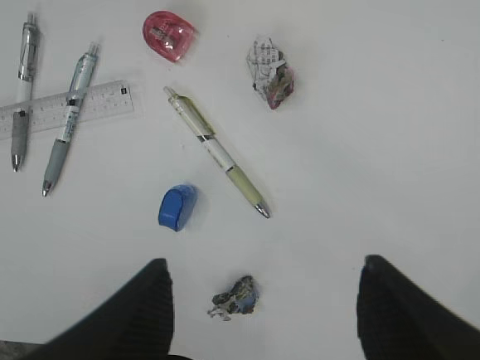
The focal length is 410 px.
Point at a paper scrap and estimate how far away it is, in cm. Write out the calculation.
Pixel: (235, 299)
Endpoints: (216, 316), (256, 288)
Apparent size = sqrt((256 - 216)^2 + (316 - 288)^2) = 49 px
Physical size ≈ 4.2 cm
Distance from the camera = focal length * physical size / apparent size = 410 * 4.2 / 49 = 35.1 cm
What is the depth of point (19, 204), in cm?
39.4
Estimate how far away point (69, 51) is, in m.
0.384
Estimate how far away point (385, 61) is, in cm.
34.7
